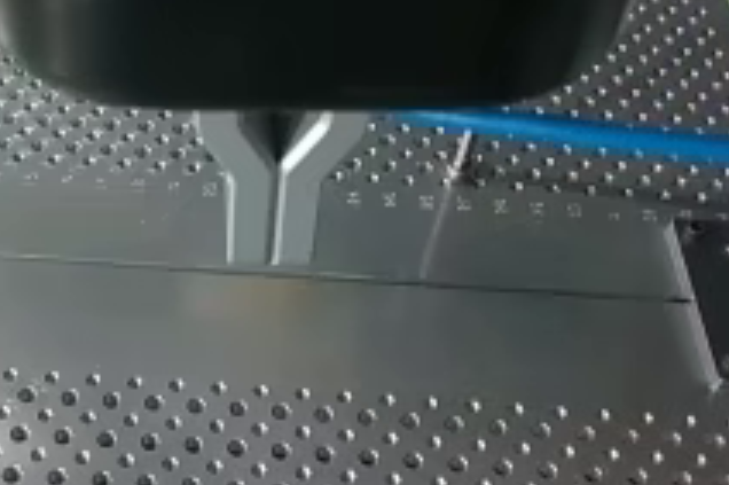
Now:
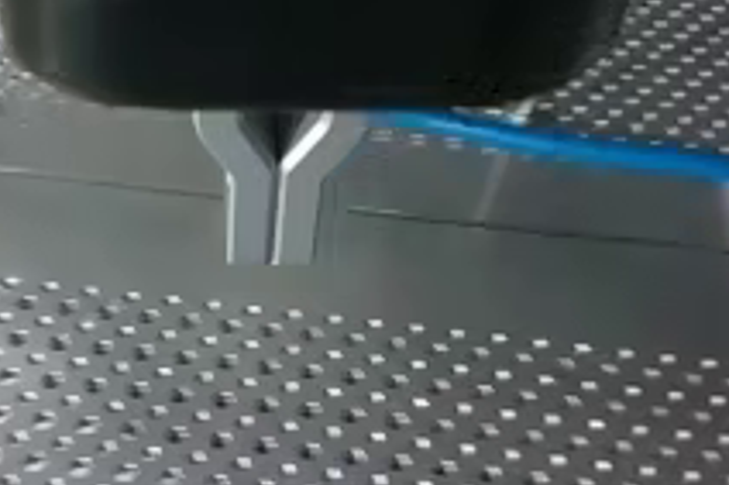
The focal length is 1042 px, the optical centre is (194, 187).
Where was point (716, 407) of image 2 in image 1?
[662, 466]
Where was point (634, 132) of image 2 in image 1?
[571, 180]
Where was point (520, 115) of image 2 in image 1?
[454, 168]
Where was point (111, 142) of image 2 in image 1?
[37, 217]
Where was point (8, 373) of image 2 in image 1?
out of view
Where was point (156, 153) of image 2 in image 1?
[82, 225]
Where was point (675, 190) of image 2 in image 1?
[615, 239]
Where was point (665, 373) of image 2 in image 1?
[607, 432]
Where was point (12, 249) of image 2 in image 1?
out of view
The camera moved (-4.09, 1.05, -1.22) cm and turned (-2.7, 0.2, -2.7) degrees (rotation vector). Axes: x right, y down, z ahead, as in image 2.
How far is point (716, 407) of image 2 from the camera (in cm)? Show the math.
Match in image 1: (662, 466)
Lens distortion: small
Without the rotation = (662, 466) rotated by (2.7, -0.2, 2.7) degrees = (640, 435)
Disparity in x = 640 - 716 = -76 px
Pixels from centre = 640 - 194 = 446 px
Depth = (focal length * move right - pixels from centre * move ahead) / disparity = (1042 * (-4.09) - 446 * (-1.22)) / (-76) = (-4261.78 - (-544.12)) / (-76) = -3717.66 / (-76) = 48.9 cm
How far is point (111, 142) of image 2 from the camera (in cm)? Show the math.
Match in image 1: (37, 217)
Lens distortion: small
Without the rotation = (37, 217) rotated by (2.7, -0.2, 2.7) degrees = (33, 160)
Disparity in x = 33 - 111 = -78 px
Pixels from centre = 33 - 194 = -161 px
Depth = (focal length * move right - pixels from centre * move ahead) / disparity = (1042 * (-4.09) - (-161) * (-1.22)) / (-78) = (-4261.78 - 196.42) / (-78) = -4458.2 / (-78) = 57.2 cm
